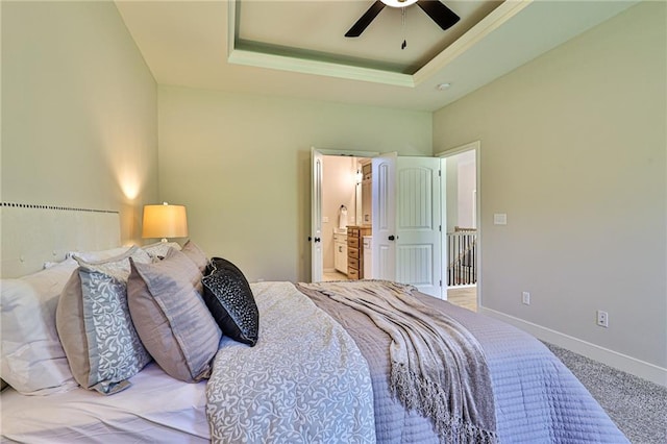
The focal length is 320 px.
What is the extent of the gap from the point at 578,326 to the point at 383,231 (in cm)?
240

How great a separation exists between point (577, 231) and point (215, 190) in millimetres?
3872

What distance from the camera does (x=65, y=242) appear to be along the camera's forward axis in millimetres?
1566

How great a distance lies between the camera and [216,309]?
1381 mm

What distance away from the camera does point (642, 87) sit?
2.45 meters

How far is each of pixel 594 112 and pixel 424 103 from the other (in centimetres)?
215

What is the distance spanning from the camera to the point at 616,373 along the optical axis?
2.49 m

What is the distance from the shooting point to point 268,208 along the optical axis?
4230 mm

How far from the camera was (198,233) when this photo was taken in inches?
157

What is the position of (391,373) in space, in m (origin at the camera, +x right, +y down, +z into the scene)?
(0.22, 0.57, 1.22)

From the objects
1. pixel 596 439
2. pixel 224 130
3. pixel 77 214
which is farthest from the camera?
pixel 224 130

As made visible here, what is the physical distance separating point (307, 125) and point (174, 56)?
175cm

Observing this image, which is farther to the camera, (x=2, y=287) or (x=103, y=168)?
(x=103, y=168)

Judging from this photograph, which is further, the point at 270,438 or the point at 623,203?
the point at 623,203

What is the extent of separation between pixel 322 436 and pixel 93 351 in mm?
788

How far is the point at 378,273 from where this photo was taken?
4.60 meters

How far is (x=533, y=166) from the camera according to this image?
10.9 feet

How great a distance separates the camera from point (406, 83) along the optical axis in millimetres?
3943

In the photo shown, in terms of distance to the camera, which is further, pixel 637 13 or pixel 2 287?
pixel 637 13

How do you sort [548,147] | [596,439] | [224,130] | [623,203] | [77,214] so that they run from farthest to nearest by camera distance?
[224,130] → [548,147] → [623,203] → [77,214] → [596,439]

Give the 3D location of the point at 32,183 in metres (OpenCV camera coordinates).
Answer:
(-1.29, -0.16, 1.38)

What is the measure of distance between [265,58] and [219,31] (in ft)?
2.31

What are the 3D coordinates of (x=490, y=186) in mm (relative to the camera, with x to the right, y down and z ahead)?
(1877, -430, 3859)
